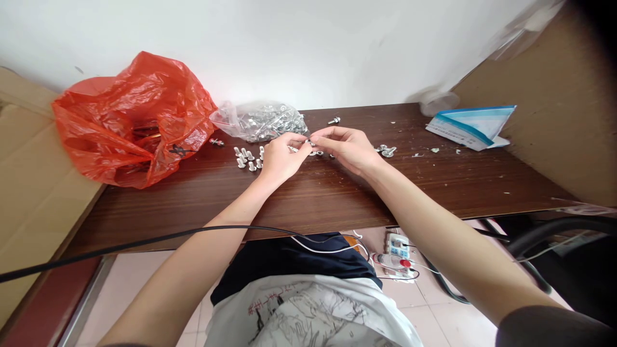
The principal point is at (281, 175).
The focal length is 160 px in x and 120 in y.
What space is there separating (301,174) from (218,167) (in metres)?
0.162

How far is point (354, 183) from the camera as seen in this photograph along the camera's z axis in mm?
275

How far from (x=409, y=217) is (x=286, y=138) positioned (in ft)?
0.727

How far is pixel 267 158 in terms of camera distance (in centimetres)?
23.2

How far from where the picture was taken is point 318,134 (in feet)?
0.847

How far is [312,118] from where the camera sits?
0.397 meters

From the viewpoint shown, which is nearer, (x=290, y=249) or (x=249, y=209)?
(x=249, y=209)

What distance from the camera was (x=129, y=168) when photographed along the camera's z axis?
0.984 ft

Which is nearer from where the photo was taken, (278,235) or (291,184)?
(278,235)

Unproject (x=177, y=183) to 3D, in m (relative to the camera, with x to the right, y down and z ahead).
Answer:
(-0.185, 0.019, 0.277)

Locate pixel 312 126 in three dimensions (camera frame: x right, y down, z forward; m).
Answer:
(0.075, -0.157, 0.372)

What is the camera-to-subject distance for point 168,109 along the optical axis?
15.11 inches

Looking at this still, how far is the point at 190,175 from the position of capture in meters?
0.289

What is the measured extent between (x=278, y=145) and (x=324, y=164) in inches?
4.77

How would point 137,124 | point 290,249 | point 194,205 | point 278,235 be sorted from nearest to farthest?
point 278,235 < point 194,205 < point 290,249 < point 137,124

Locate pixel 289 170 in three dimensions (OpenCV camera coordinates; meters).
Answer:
(0.012, -0.010, 0.220)

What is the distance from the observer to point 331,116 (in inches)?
15.89

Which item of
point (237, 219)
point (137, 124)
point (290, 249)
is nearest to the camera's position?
point (237, 219)

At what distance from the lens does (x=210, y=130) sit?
31.0 cm

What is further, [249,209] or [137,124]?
[137,124]

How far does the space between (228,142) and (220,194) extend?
0.550 ft

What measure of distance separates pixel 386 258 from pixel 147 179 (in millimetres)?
954

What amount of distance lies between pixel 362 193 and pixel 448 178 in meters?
0.174
